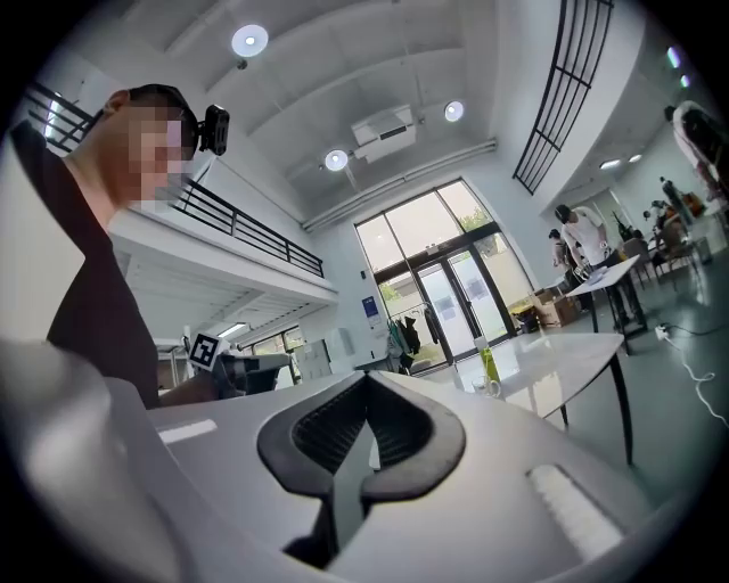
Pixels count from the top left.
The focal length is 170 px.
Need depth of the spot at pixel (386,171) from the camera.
approximately 429.8 cm
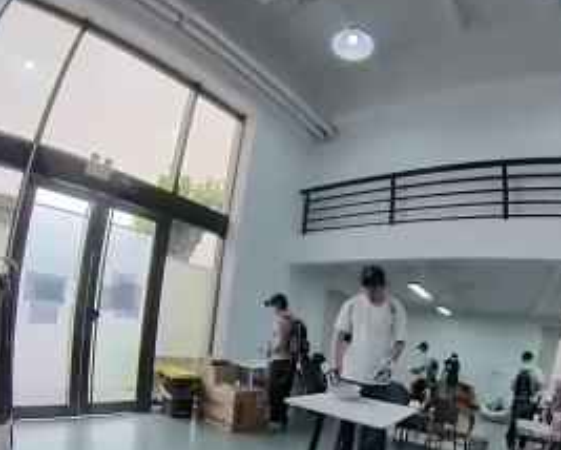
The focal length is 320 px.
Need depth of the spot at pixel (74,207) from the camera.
approximately 304.7 cm
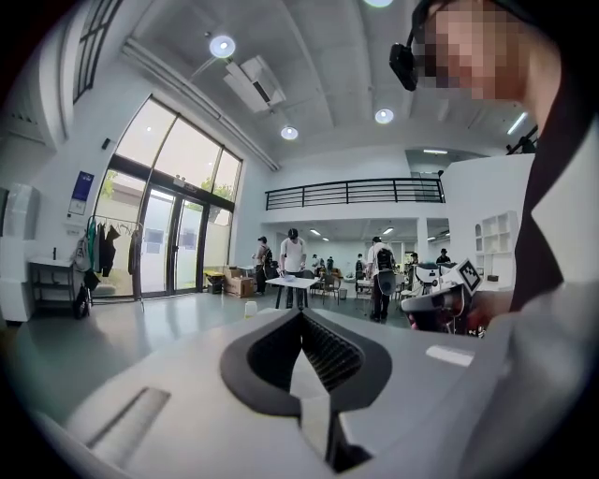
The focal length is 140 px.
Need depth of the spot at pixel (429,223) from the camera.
approximately 367.6 cm
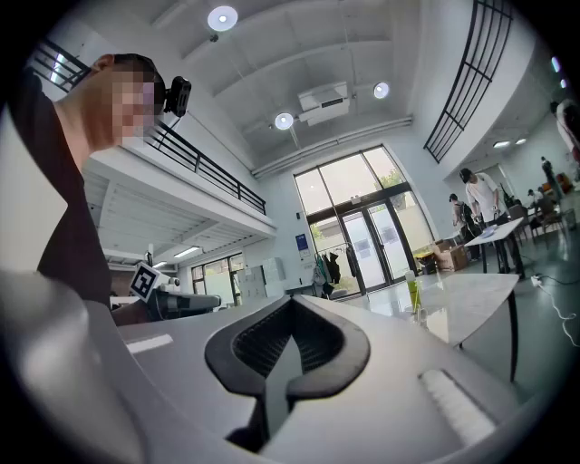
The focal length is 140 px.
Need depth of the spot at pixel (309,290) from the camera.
approximately 335.2 cm
